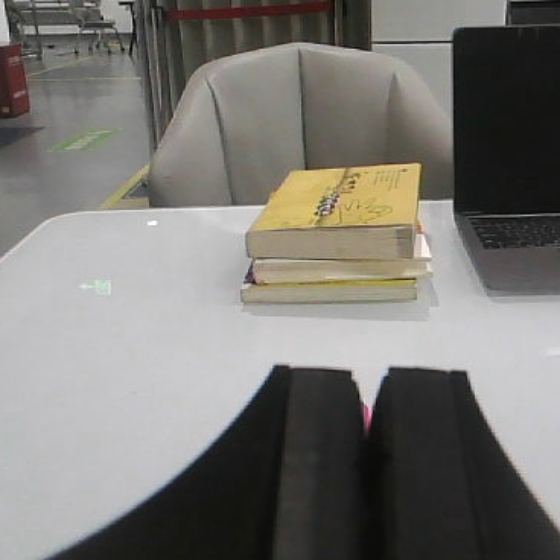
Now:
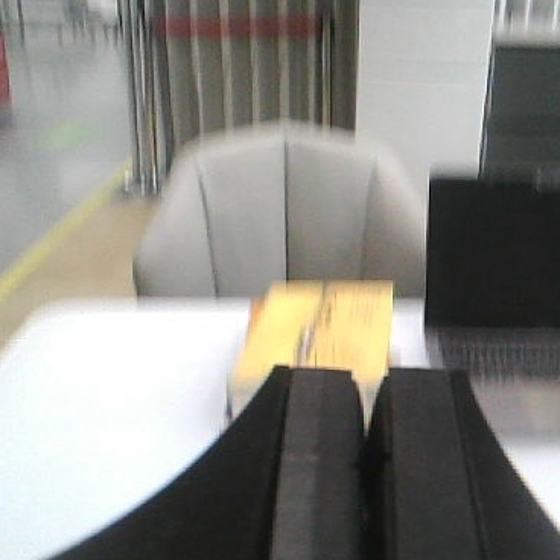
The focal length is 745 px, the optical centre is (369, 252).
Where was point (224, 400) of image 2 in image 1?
[244, 273]
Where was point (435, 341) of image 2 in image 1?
[468, 224]
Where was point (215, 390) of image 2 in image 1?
[234, 266]
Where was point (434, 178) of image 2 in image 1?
[457, 39]
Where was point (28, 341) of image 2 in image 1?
[37, 237]
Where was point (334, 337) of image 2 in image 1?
[357, 197]
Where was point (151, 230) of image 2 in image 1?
[164, 148]
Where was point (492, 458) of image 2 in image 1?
on the gripper
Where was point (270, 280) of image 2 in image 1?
hidden
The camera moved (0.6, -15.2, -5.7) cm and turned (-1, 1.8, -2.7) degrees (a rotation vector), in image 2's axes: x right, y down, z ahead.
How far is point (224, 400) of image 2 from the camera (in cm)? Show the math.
Same point in image 1: (244, 273)
Lens distortion: small
Without the rotation = (244, 273) rotated by (1, -1.8, 2.7) degrees = (219, 254)
Parallax in y = 254 - 400 = -146 px
Pixels from centre = 254 - 252 = 2 px
Depth = (focal length · move down - pixels from centre · move ahead) / parallax = (745 · (-15.2) - 2 · (-5.7)) / (-146) = (-11324 - (-11.4)) / (-146) = -11312.6 / (-146) = 77.5 cm
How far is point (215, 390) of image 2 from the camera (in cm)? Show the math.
Same point in image 1: (234, 266)
Lens distortion: small
Without the rotation = (234, 266) rotated by (1, -1.8, 2.7) degrees = (209, 246)
Parallax in y = 246 - 390 = -144 px
Pixels from centre = 246 - 252 = -6 px
Depth = (focal length · move down - pixels from centre · move ahead) / parallax = (745 · (-15.2) - (-6) · (-5.7)) / (-144) = (-11324 - 34.2) / (-144) = -11358.2 / (-144) = 78.9 cm
